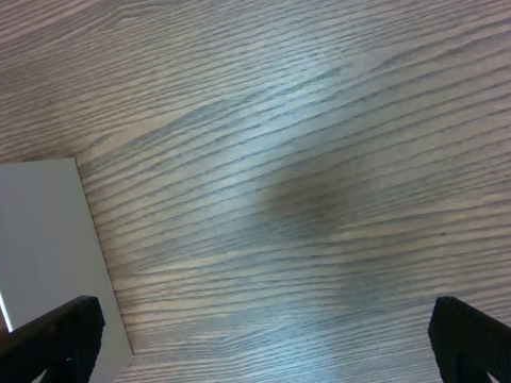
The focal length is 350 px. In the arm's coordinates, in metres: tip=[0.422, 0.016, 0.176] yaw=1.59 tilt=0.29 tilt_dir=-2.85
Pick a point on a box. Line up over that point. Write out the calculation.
Box: at (23, 198)
Spot straight below the gripper: (280, 200)
Error right in the image ≈ -0.168 m
Error up in the image ≈ 0.008 m
Image right, in the arm's axes = (cos(yaw), sin(yaw)) = (cos(1.59), sin(1.59)) = (-0.019, 1.000)
Image up, in the arm's axes = (-sin(yaw), cos(yaw)) = (-1.000, -0.019)
Move = error right * image right + error up * image up = -0.168 * (-0.019, 1.000) + 0.008 * (-1.000, -0.019) = (-0.005, -0.168) m
Target = tip + move = (0.422, 0.016) + (-0.005, -0.168) = (0.417, -0.152) m
Distance to move = sqrt((-0.005)^2 + (-0.168)^2) = 0.168 m
Lined up already (within 0.02 m)? 0.168 >= 0.02, so no
